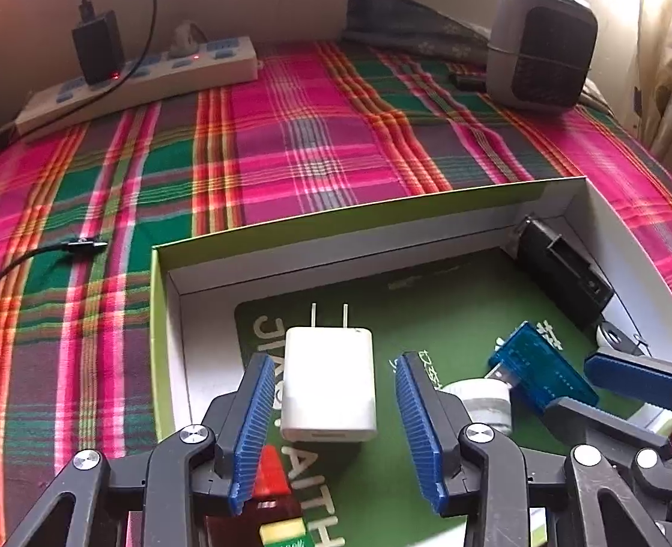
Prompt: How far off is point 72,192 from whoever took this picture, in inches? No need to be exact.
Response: Roughly 8 inches

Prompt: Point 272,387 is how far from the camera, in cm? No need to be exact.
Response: Roughly 11 centimeters

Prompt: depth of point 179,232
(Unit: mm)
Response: Roughly 189 millimeters

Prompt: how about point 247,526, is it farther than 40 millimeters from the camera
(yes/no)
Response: Yes

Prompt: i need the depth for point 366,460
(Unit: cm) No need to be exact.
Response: Roughly 13 centimeters

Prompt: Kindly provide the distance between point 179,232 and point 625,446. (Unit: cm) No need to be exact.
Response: Roughly 22 centimeters

